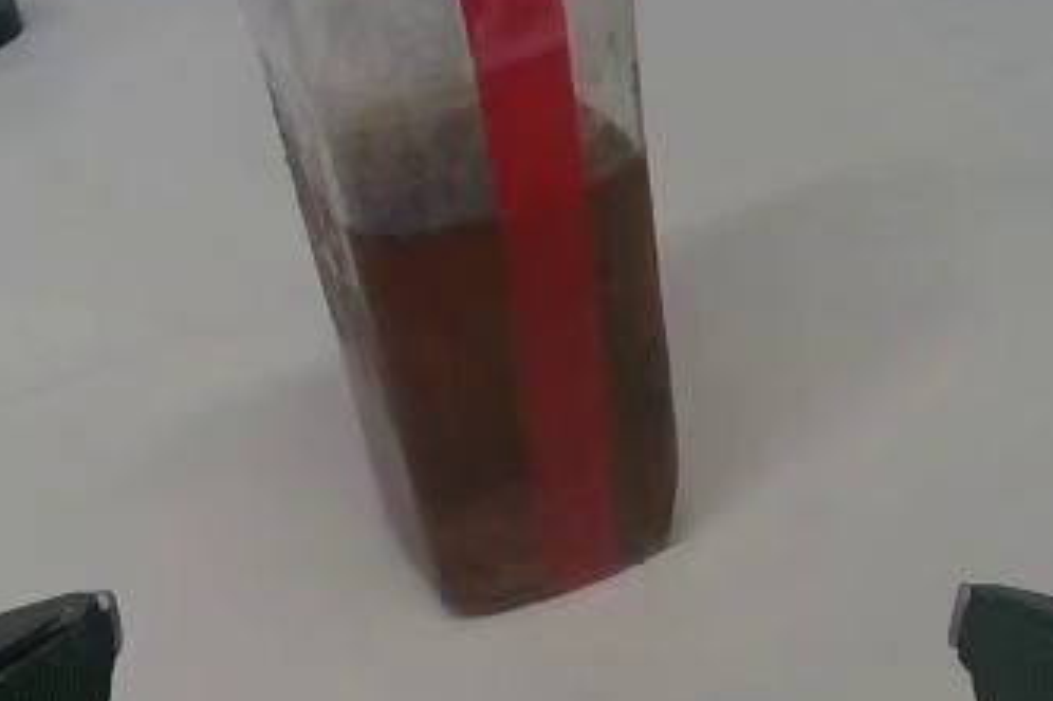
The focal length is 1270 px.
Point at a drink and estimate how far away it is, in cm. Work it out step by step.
Location: (477, 388)
Opposite edges: (296, 194), (641, 108)
Size in pixels = sqrt((641 - 296)^2 + (194 - 108)^2) = 356 px
Actual size: about 4.9 cm
Distance from the camera = focal length * actual size / size in pixels = 1270 * 4.9 / 356 = 17.5 cm
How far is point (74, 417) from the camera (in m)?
0.284
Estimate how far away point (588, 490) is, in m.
0.199
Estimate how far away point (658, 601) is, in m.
0.207
